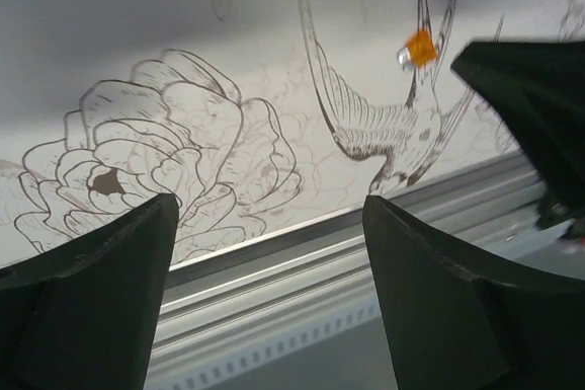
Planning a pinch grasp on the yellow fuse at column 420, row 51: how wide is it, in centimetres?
About 2.0 centimetres.

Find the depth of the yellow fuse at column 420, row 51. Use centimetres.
I'd say 20.8 centimetres.

